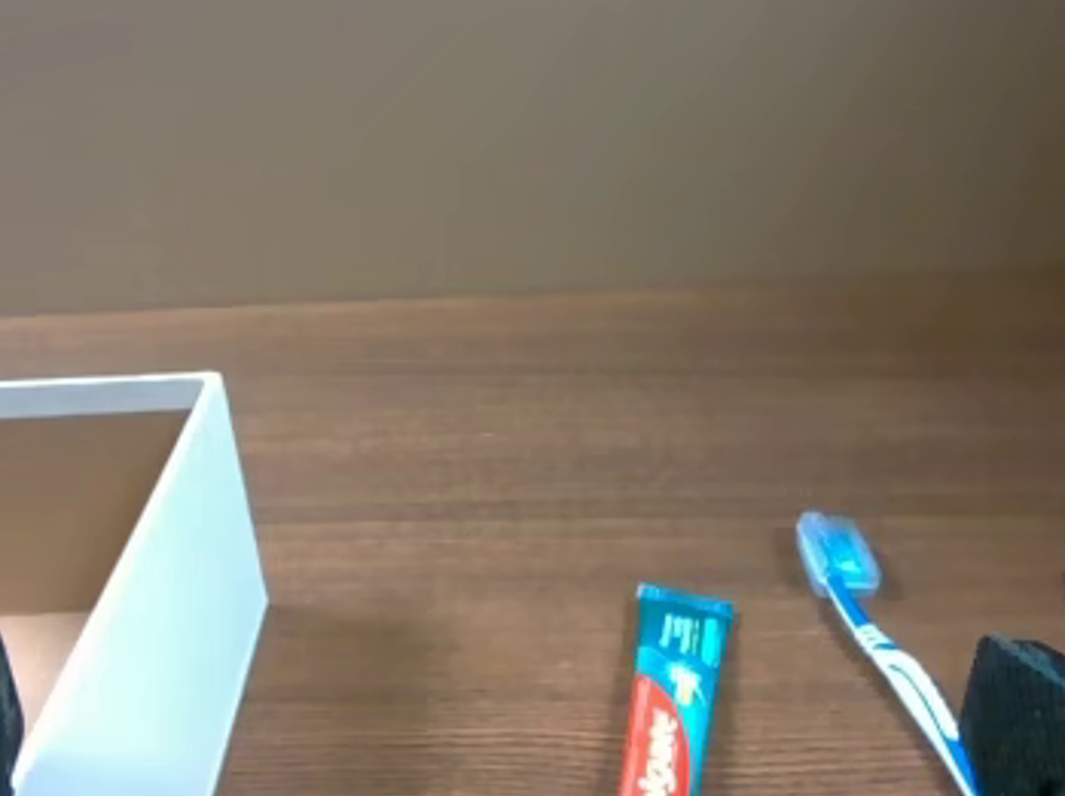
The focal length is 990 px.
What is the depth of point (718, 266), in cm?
63.0
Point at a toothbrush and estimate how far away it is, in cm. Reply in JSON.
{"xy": [834, 550], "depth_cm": 37.7}
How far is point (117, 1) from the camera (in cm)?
54.6
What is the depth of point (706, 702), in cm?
31.3
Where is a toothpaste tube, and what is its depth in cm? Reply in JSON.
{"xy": [685, 620], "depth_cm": 34.8}
